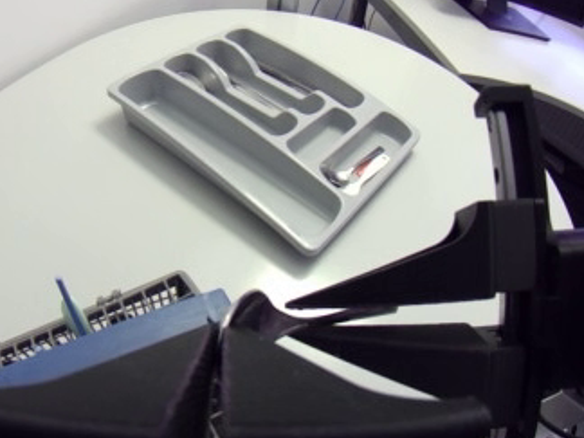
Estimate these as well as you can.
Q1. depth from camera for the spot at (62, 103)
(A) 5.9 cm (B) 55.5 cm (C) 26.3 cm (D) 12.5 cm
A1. (B)

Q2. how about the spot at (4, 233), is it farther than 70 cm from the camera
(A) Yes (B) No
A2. (B)

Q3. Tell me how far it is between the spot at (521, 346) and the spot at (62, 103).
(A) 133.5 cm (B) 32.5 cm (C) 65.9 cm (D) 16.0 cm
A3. (C)

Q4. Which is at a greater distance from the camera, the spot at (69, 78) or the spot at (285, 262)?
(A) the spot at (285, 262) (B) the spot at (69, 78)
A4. (B)

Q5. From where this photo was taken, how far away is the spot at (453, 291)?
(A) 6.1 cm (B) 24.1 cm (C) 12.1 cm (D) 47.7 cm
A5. (C)

